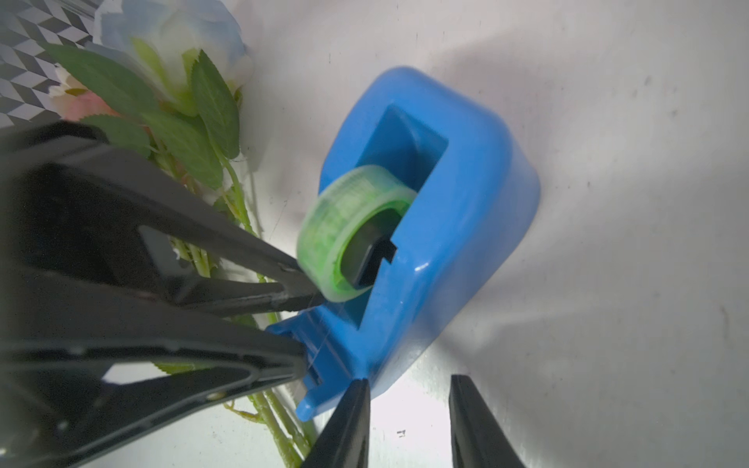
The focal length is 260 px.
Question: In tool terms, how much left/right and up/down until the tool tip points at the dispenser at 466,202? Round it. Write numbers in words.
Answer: Two centimetres to the right / seven centimetres up

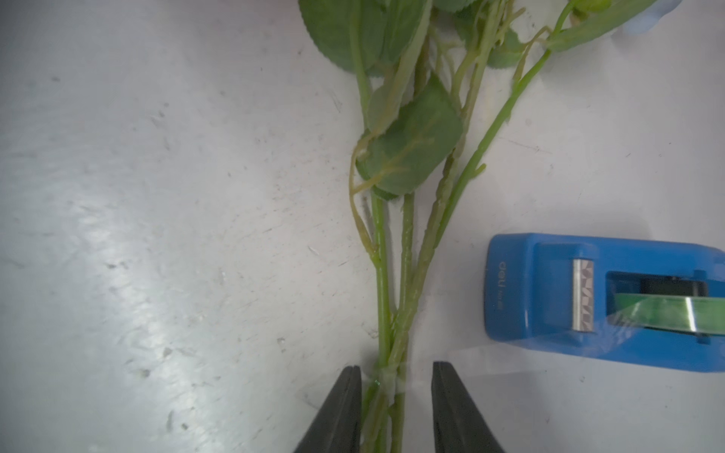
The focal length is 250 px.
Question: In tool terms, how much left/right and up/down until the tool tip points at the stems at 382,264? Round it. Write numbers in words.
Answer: Zero centimetres to the right / three centimetres up

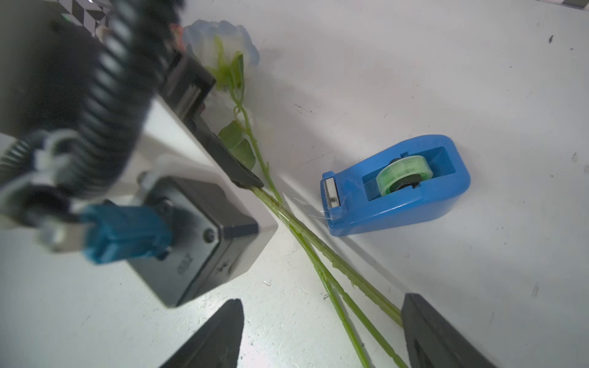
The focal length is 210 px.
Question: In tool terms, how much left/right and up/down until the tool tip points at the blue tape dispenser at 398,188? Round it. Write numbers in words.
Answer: Eight centimetres to the right / one centimetre up

